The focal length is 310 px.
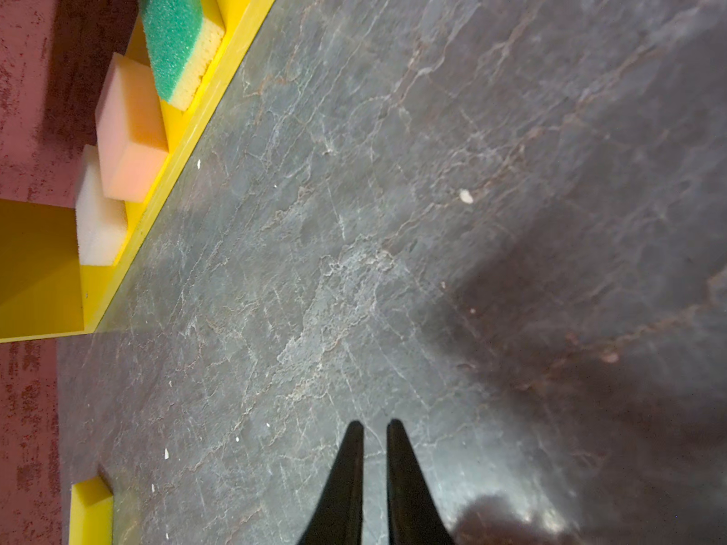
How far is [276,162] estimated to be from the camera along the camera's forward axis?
0.623ft

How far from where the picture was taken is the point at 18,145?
1.644 feet

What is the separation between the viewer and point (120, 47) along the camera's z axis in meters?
0.432

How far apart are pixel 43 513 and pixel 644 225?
3.080ft

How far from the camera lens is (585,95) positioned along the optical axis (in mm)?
92

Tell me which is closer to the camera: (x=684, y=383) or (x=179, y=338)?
(x=684, y=383)

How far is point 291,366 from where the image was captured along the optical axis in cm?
17.6

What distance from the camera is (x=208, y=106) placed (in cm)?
23.6

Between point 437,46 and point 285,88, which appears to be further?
point 285,88

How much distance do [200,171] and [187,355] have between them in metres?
0.143

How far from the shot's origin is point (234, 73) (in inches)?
8.77

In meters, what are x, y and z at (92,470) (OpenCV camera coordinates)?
(-0.373, 0.256, 0.438)

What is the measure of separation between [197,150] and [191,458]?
0.235 metres

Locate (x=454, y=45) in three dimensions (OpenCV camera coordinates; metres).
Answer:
(0.036, -0.084, 0.119)

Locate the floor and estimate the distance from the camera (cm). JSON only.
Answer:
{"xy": [458, 236], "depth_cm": 11.6}

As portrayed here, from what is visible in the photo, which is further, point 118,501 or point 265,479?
point 118,501

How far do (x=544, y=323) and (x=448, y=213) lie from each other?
50 mm

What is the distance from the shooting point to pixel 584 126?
9.2 cm
